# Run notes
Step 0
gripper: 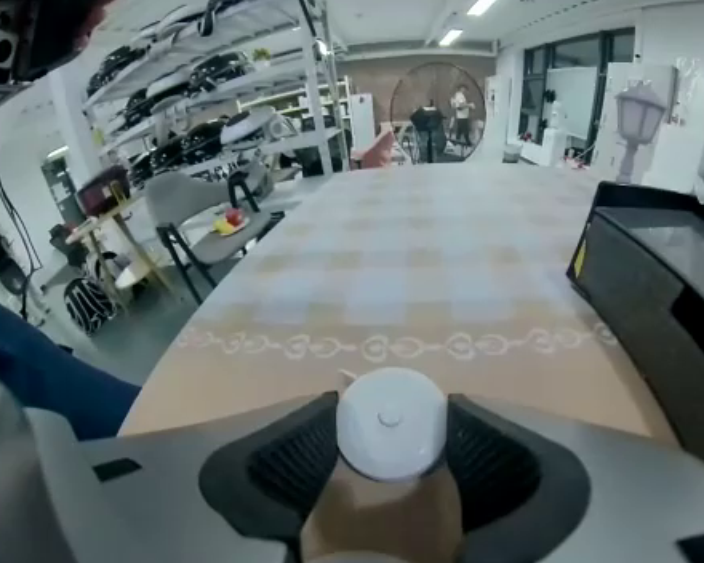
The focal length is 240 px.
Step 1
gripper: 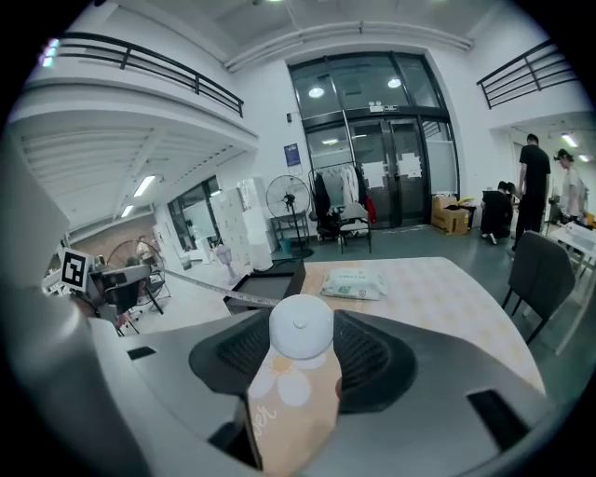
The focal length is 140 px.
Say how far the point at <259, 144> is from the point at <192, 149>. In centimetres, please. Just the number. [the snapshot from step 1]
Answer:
148.0
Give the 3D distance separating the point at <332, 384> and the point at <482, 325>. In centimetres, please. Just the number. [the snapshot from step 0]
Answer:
10.5
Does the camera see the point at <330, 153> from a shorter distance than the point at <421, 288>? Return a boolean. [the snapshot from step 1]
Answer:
false
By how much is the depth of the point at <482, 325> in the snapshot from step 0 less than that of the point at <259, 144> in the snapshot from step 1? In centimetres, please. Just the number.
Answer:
259.4
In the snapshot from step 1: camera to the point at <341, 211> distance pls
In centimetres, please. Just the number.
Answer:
320.2
